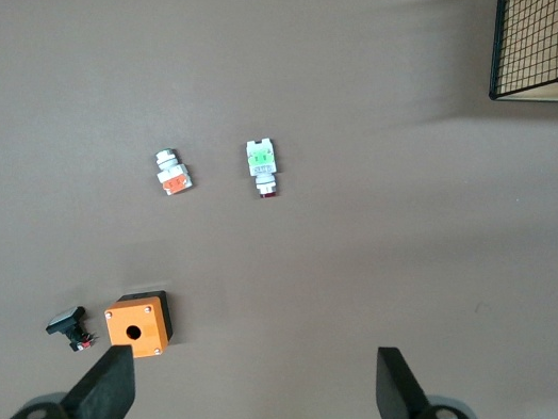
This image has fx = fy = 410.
[request] How far off is the surface at (75, 211) from whoever took this picture?
A: 14.2 in B: 24.8 in C: 76.0 in D: 43.4 in
[reply] B: 24.8 in
[request] How far off is the surface at (359, 388) from whoever took this picture?
A: 77.5 in B: 37.7 in C: 54.1 in D: 26.3 in
[reply] D: 26.3 in
[request] How far off is the surface at (198, 305) from whoever took this picture?
A: 7.9 in B: 25.6 in C: 46.1 in D: 14.2 in
[reply] B: 25.6 in
